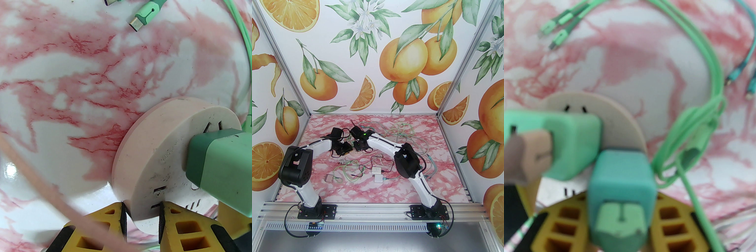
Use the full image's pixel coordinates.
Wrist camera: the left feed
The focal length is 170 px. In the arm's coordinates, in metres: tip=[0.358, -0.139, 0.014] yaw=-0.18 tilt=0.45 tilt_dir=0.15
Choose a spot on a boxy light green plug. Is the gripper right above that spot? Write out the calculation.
Boxy light green plug: at (239, 167)
Where the gripper would land: (132, 203)
Error right in the image ≈ 0.031 m
Error up in the image ≈ 0.039 m
Image right, in the arm's axes = (cos(yaw), sin(yaw)) = (cos(-0.18), sin(-0.18)) = (0.984, -0.179)
Image up, in the arm's axes = (-sin(yaw), cos(yaw)) = (0.179, 0.984)
Move = error right · image right + error up · image up = 0.031 · (0.984, -0.179) + 0.039 · (0.179, 0.984) = (0.037, 0.033) m
Goal = tip + move = (0.358, -0.139) + (0.037, 0.033) = (0.395, -0.106) m
Distance to move = √(0.037² + 0.033²) = 0.050 m
Lined up (within 0.02 m)? 0.050 ≥ 0.02, so no
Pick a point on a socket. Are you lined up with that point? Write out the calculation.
Socket: at (148, 157)
Where the gripper would land: (132, 203)
Error right in the image ≈ 0.005 m
Error up in the image ≈ 0.036 m
Image right, in the arm's axes = (cos(yaw), sin(yaw)) = (cos(-0.18), sin(-0.18)) = (0.984, -0.179)
Image up, in the arm's axes = (-sin(yaw), cos(yaw)) = (0.179, 0.984)
Move = error right · image right + error up · image up = 0.005 · (0.984, -0.179) + 0.036 · (0.179, 0.984) = (0.011, 0.035) m
Goal = tip + move = (0.358, -0.139) + (0.011, 0.035) = (0.369, -0.104) m
Distance to move = √(0.011² + 0.035²) = 0.037 m
Lined up (within 0.02 m)? 0.037 ≥ 0.02, so no
